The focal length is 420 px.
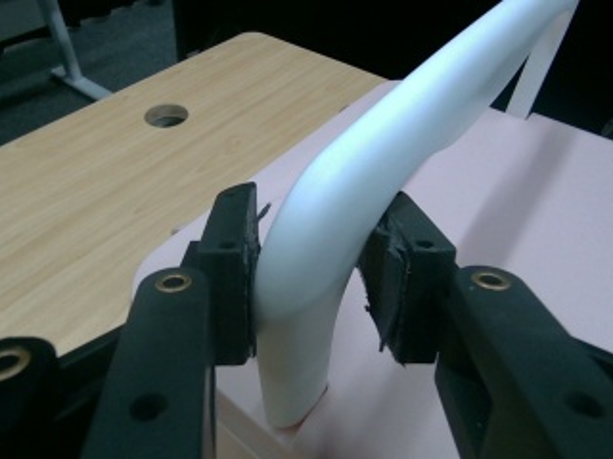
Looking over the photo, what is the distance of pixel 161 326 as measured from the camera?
64mm

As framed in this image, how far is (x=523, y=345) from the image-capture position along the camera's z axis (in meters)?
0.062

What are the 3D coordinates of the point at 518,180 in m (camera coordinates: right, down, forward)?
(0.121, -0.028, 0.245)

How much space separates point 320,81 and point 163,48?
69.25 inches

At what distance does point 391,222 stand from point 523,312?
0.032 meters

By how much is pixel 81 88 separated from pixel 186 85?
4.537 feet

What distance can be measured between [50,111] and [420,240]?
6.122ft

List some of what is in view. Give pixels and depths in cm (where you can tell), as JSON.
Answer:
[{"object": "pink lid", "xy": [546, 192], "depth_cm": 23.7}, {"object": "handle", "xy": [374, 144]}]

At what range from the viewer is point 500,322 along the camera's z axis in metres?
0.067

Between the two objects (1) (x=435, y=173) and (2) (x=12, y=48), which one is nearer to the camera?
(1) (x=435, y=173)

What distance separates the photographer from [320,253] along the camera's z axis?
0.086 m

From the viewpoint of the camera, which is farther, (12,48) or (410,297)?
(12,48)

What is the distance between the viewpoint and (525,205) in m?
0.228

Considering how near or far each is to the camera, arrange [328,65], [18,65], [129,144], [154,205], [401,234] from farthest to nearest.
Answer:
[18,65] > [328,65] > [129,144] > [154,205] > [401,234]

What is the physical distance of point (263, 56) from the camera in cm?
58.9

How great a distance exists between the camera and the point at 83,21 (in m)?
2.082

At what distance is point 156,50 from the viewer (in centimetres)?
197.4

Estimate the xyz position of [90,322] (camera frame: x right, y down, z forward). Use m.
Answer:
(-0.155, 0.067, 0.288)
